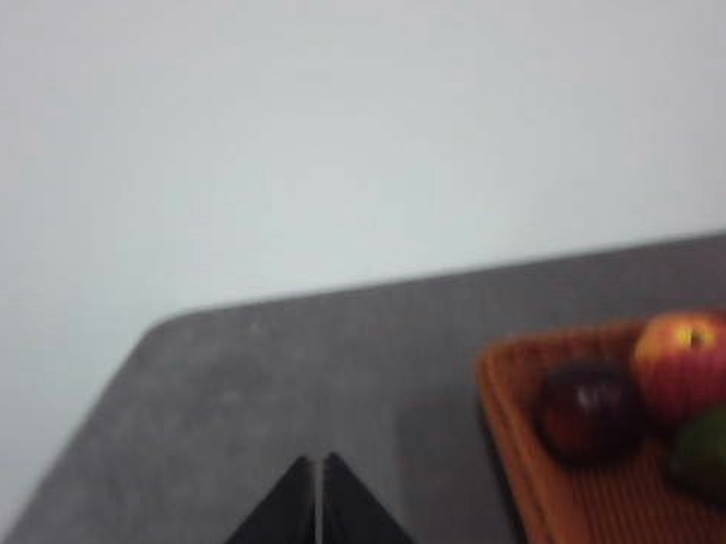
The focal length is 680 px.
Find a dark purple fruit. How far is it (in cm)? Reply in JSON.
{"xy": [589, 412], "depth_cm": 38.5}
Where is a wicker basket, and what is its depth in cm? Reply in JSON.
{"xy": [620, 543], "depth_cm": 35.6}
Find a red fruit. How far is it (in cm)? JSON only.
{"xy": [696, 362], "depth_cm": 38.2}
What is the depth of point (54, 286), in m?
0.77
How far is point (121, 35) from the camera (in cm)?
66.1
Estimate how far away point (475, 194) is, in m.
0.72
